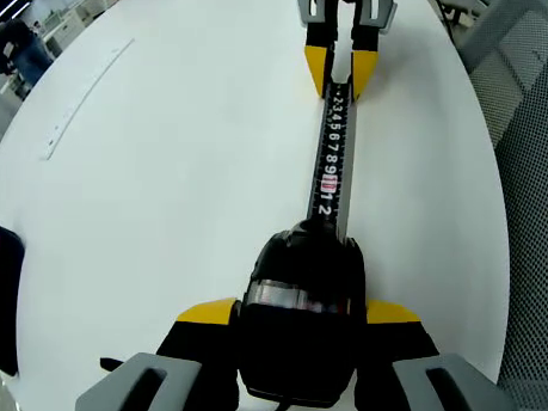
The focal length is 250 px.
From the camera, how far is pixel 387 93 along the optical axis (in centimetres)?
21.7

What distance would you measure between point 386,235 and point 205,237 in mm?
137

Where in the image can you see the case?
(301, 299)

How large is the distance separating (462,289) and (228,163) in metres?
0.218

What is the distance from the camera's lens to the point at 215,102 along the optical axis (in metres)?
0.251

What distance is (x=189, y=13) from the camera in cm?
39.3

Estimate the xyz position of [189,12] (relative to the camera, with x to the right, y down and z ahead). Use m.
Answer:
(-0.195, -0.394, 0.397)

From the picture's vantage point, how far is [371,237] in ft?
0.564

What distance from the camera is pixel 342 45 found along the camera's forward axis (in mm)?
256

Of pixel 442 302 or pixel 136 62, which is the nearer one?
pixel 442 302

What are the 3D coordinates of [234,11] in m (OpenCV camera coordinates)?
(-0.084, -0.342, 0.353)

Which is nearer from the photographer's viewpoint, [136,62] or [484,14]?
[484,14]

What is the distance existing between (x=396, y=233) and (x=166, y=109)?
27.2 cm

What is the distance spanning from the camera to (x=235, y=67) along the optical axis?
271mm

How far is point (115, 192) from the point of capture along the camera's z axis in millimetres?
231

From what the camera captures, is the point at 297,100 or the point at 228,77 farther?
the point at 228,77

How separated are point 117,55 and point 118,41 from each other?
0.100m

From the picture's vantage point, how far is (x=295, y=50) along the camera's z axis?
0.266 m
